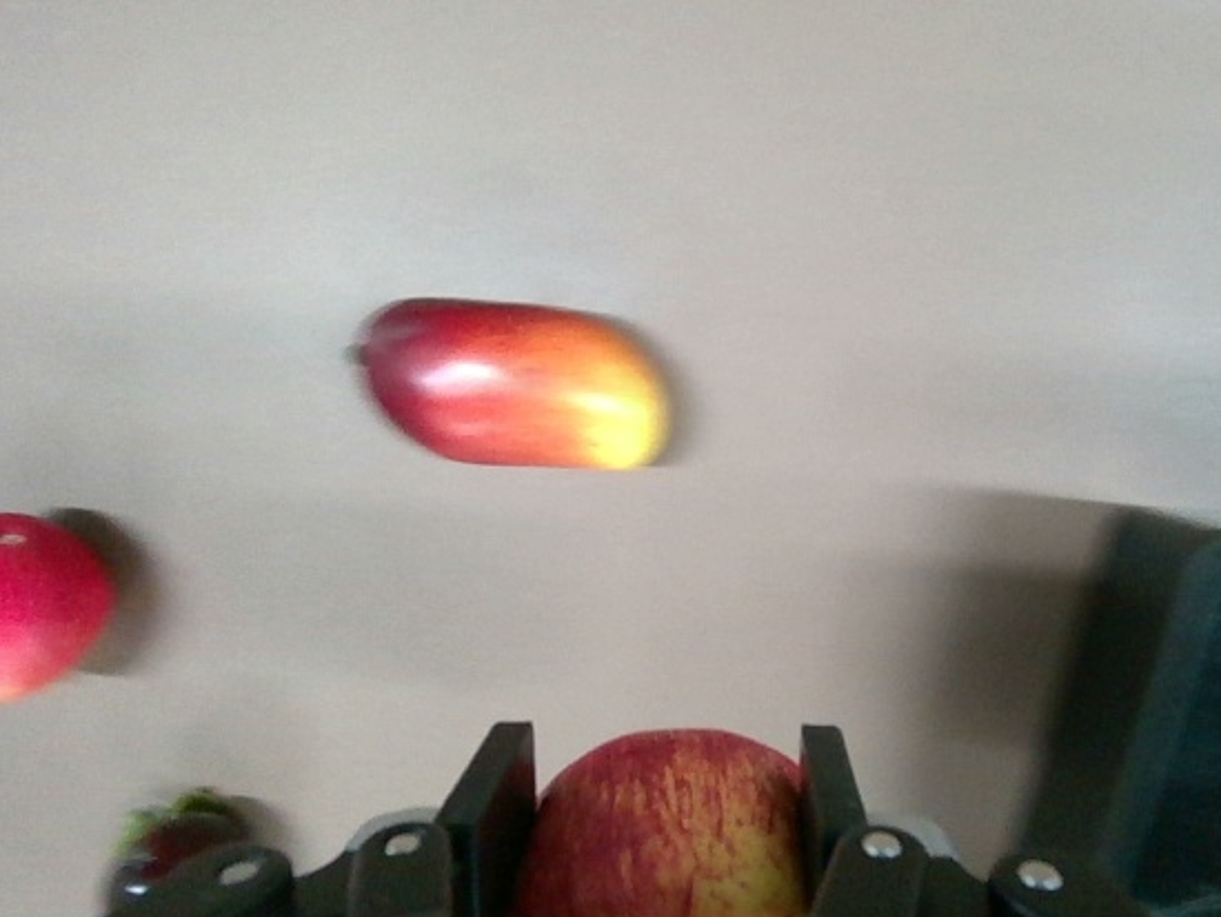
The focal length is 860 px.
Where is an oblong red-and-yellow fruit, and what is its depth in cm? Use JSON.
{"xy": [518, 383], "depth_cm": 31.6}
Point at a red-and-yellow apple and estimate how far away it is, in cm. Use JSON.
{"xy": [667, 862], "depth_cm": 12.6}
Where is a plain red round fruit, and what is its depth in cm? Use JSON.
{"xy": [34, 602], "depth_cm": 35.1}
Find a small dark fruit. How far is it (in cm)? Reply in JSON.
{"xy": [178, 835], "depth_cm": 38.2}
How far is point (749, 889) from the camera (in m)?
0.13
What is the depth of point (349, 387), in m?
0.38
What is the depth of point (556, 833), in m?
0.14
